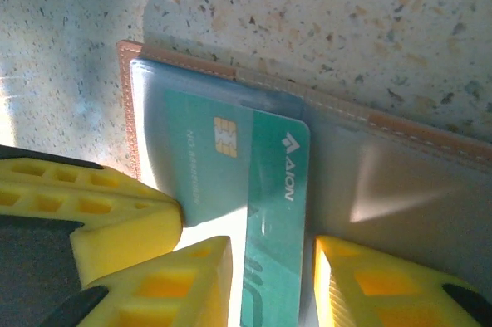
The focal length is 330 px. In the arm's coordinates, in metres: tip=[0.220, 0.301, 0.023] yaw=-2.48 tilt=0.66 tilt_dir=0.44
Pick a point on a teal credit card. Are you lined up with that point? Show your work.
Teal credit card: at (238, 156)
Going straight down, the gripper lands at: (277, 247)
Error right in the image ≈ -0.013 m
Error up in the image ≈ 0.025 m
Image right, in the arm's axes = (cos(yaw), sin(yaw)) = (cos(-2.48), sin(-2.48)) = (-0.789, -0.614)
Image up, in the arm's axes = (-sin(yaw), cos(yaw)) = (0.614, -0.789)
Move = error right × image right + error up × image up = -0.013 × (-0.789, -0.614) + 0.025 × (0.614, -0.789) = (0.026, -0.012) m
Goal = tip + move = (0.220, 0.301) + (0.026, -0.012) = (0.246, 0.289) m
Distance to move = √(0.026² + (-0.012)²) = 0.029 m
Lined up (within 0.02 m)? 0.029 ≥ 0.02, so no
